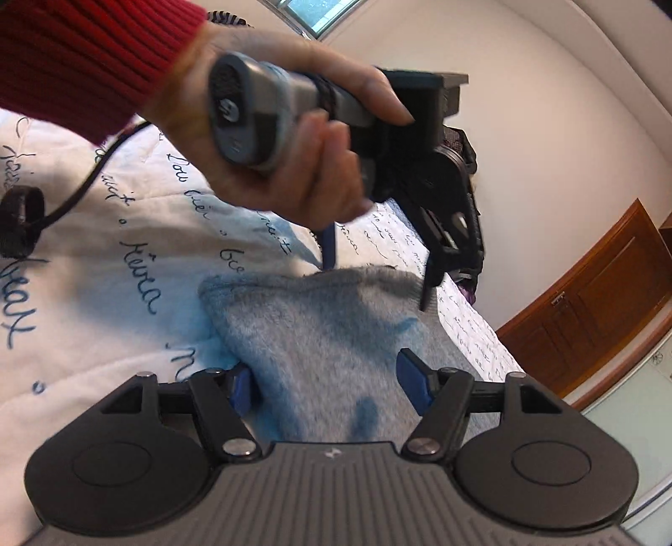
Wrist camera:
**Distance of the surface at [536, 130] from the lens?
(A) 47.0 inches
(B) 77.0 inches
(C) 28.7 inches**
B

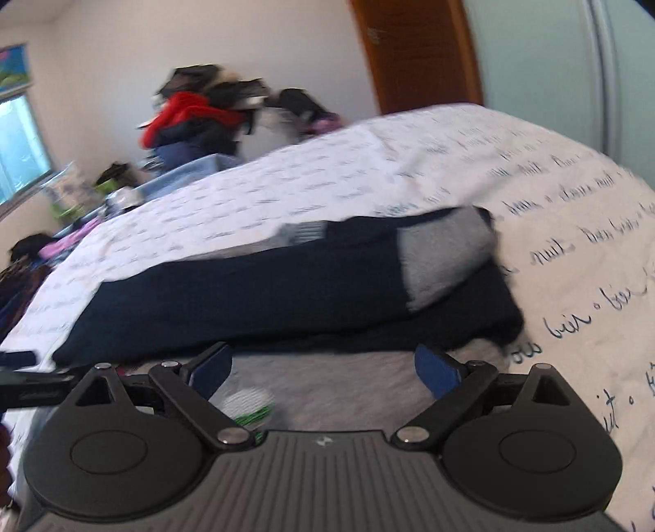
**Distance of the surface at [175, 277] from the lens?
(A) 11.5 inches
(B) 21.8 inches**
A

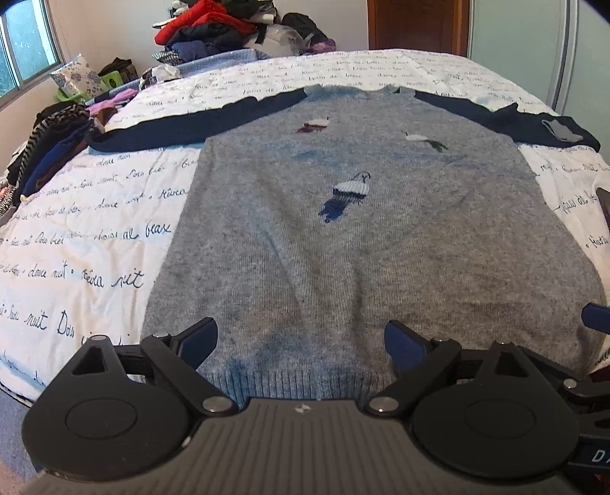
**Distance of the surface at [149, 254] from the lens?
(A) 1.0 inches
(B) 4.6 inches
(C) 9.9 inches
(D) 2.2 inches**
C

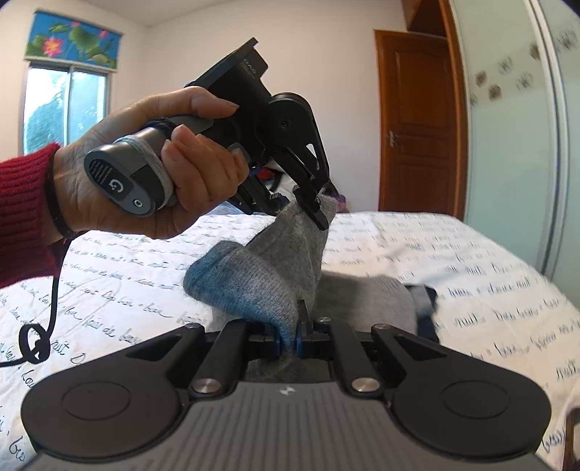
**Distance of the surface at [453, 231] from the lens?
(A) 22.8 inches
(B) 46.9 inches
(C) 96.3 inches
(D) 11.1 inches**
A

